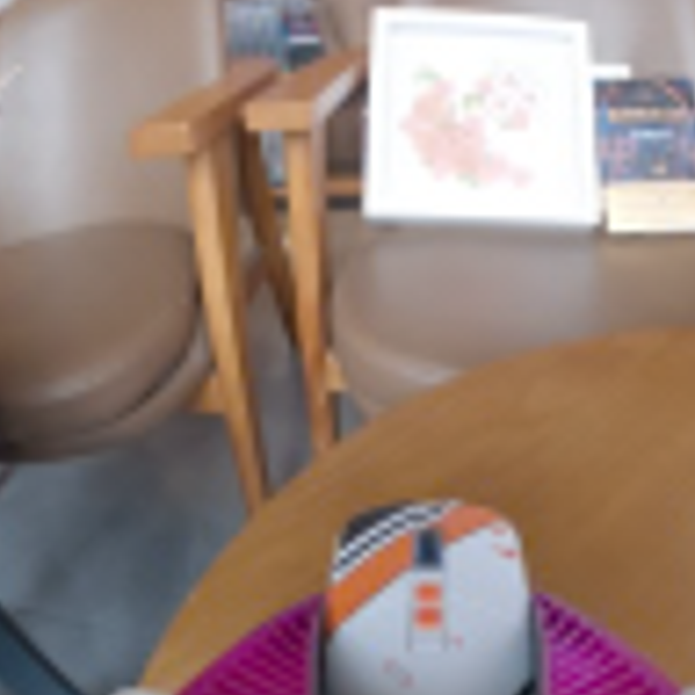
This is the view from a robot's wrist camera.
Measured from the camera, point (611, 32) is 73 centimeters away.
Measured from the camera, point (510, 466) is 30 centimeters away.
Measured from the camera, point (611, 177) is 71 centimeters away.
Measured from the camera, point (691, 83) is 71 centimeters away.
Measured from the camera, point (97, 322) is 65 centimeters away.
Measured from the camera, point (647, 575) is 24 centimeters away.
